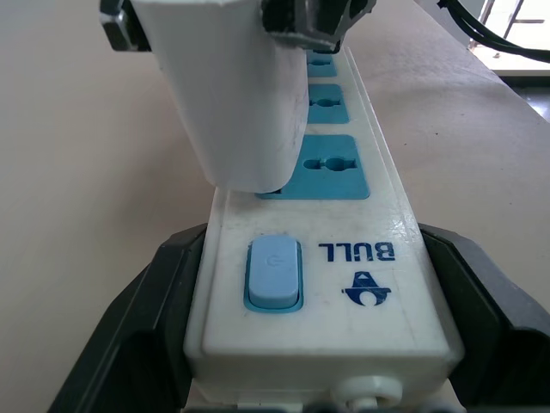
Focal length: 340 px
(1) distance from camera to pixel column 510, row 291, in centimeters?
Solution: 6.3 centimeters
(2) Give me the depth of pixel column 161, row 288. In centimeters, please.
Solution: 6.7 centimeters
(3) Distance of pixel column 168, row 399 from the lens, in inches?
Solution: 2.6 inches
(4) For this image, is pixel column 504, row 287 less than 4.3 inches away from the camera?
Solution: yes
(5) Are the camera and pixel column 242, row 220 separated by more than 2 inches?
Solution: yes
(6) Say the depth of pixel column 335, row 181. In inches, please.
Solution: 4.0 inches
